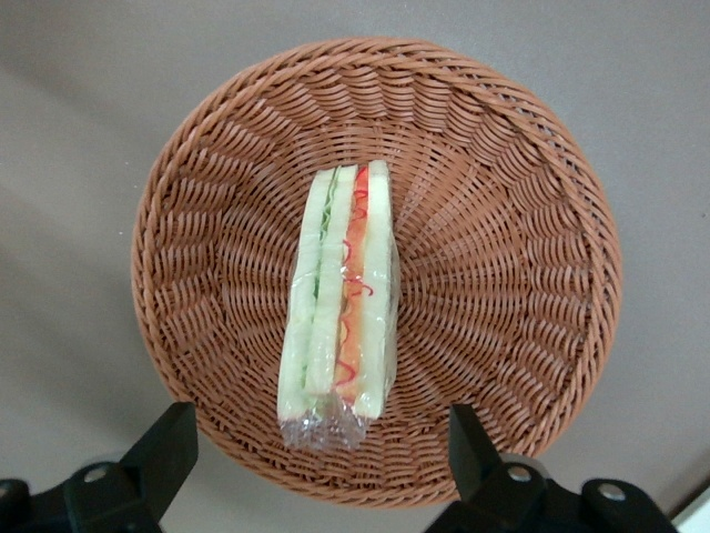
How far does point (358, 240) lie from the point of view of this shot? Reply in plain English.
The distance between the lens and point (358, 240) is 8.9 inches.
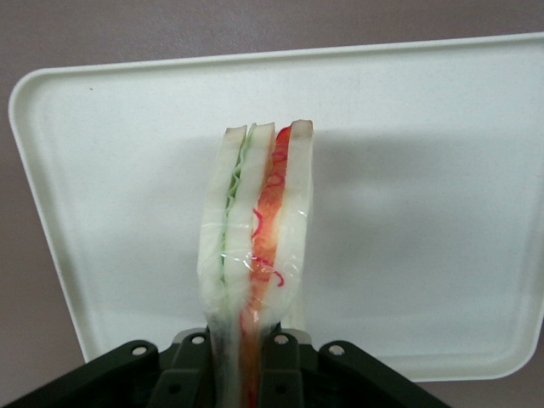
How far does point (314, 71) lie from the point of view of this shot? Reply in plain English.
The distance between the lens and point (314, 71) is 8.5 inches.
